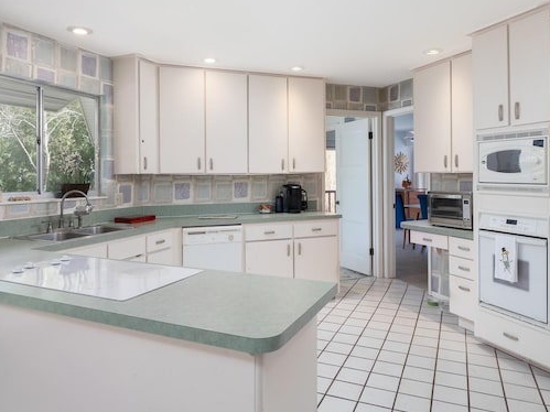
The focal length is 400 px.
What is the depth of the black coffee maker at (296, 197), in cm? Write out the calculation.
Opposite edges: (295, 182), (295, 213)
Real size ≈ 33.5 cm
Size in the image = 213 - 182 = 31 px
Distance from the camera = focal length · real size / size in the image = 400 · 33.5 / 31 = 432.3 cm
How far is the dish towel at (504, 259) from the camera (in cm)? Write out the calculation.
Opposite edges: (506, 235), (506, 282)
Real size ≈ 32.7 cm
Size in the image = 282 - 235 = 47 px
Distance from the camera = focal length · real size / size in the image = 400 · 32.7 / 47 = 278.3 cm
